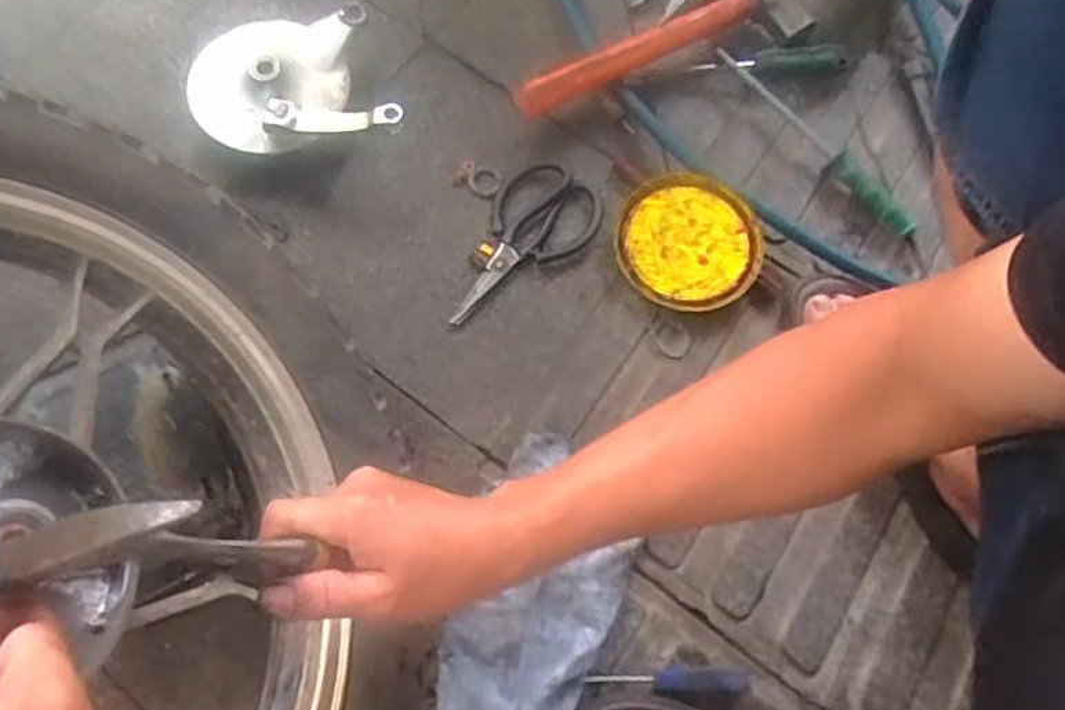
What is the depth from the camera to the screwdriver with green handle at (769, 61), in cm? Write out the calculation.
Edge pixels: (692, 66), (848, 60)
Actual size across the view ≈ 16.0 cm
Size in the image = √((848 - 692)² + (66 - 60)²) = 156 px
Focal length ≈ 780 px
Depth = focal length × actual size / size in the image = 780 × 16.0 / 156 = 80.0 cm
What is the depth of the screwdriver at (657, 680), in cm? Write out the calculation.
Edge pixels: (584, 680), (748, 680)
Actual size across the view ≈ 12.0 cm
Size in the image = 748 - 584 = 164 px
Depth = focal length × actual size / size in the image = 780 × 12.0 / 164 = 57.1 cm
